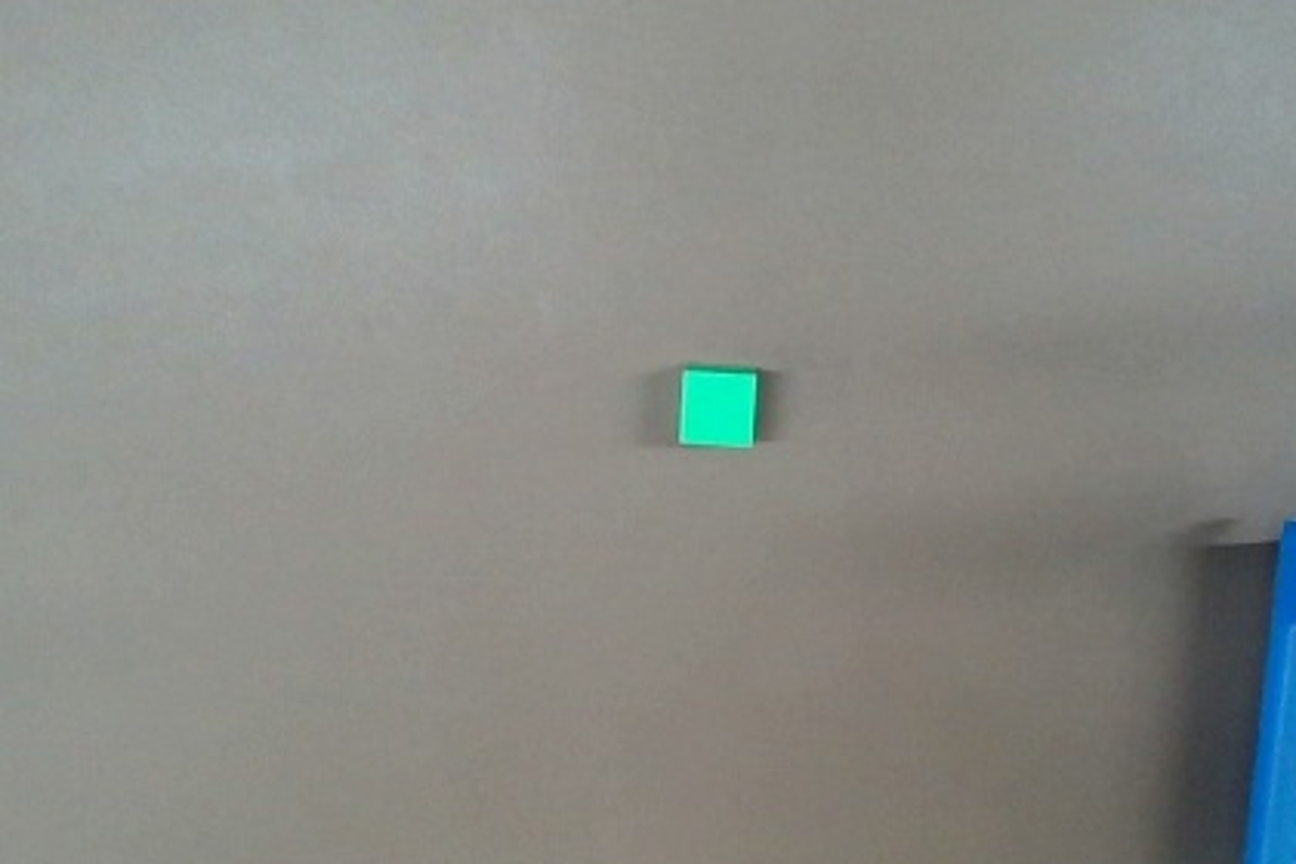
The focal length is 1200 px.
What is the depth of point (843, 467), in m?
0.608
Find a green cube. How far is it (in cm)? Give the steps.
Location: (723, 393)
Edge pixels: (718, 368), (718, 445)
Apparent size = 445 - 368 = 77 px
True size: about 3.7 cm
Distance = focal length * true size / apparent size = 1200 * 3.7 / 77 = 57.7 cm
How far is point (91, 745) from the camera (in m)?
0.655
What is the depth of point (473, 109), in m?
0.574
